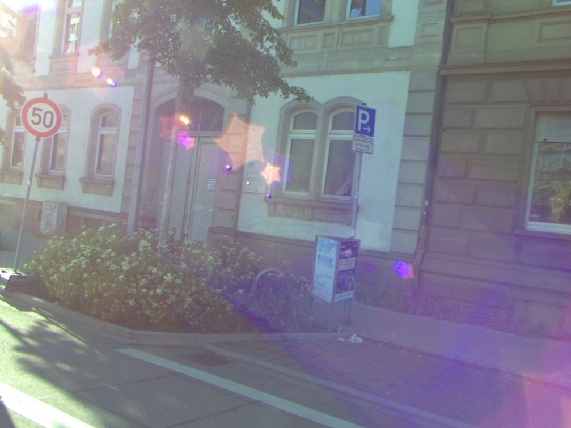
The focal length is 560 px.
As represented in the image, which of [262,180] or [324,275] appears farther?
[262,180]

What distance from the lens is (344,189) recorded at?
457 inches

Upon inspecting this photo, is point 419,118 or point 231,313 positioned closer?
point 231,313

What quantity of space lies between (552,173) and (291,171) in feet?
17.7

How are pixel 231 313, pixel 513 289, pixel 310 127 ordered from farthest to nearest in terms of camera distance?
pixel 310 127 > pixel 513 289 > pixel 231 313

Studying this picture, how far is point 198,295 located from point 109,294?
114 centimetres

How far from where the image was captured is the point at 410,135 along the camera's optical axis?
34.3ft

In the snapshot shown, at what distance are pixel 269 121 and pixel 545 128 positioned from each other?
5903mm

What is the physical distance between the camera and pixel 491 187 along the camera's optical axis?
9479mm

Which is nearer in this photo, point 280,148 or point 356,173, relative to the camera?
point 356,173

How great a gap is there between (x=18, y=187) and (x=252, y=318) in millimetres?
14257

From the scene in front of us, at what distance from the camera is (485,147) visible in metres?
9.64

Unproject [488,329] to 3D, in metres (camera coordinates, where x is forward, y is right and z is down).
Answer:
(9.05, 3.36, 1.84)

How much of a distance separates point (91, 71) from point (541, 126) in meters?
12.8

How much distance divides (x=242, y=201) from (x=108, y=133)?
574 cm

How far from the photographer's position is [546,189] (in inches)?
362

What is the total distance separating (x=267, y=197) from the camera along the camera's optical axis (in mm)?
12604

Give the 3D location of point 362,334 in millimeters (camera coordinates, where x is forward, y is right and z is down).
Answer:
(7850, 1090, 1648)

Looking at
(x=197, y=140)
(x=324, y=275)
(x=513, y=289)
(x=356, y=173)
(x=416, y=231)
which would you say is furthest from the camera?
(x=197, y=140)

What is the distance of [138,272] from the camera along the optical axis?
7380 millimetres

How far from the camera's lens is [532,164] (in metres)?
9.30

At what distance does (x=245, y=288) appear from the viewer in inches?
296

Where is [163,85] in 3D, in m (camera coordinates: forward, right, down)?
(14.93, -3.18, -3.24)
